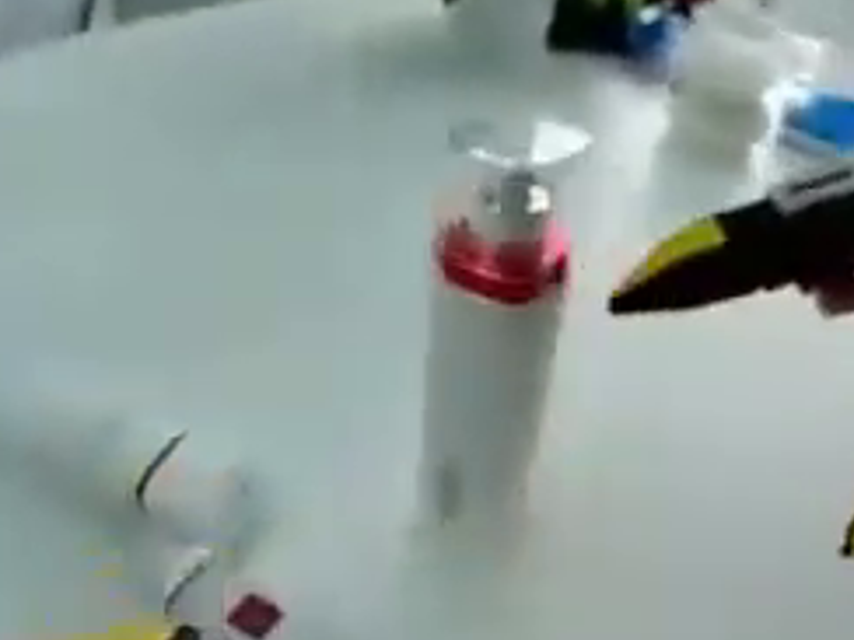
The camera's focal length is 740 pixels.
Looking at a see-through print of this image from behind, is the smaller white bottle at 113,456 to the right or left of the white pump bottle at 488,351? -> Right
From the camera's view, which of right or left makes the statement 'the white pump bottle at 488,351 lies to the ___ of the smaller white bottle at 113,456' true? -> Right
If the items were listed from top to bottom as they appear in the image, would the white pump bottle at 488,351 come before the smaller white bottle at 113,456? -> Yes
